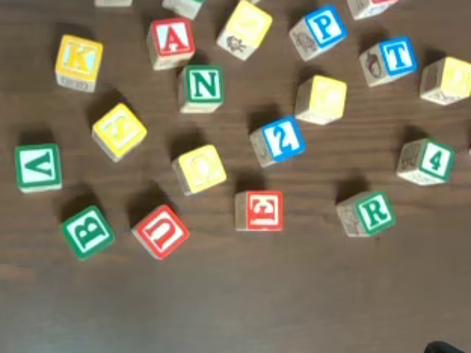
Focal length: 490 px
If you walked around to the far side and faced the camera, would the wooden cube at pixel (x=446, y=79) be on your right or left relative to the yellow block at pixel (x=79, y=52)? left
Is the wooden cube at pixel (x=446, y=79) closest to the left or right edge of the photo? right
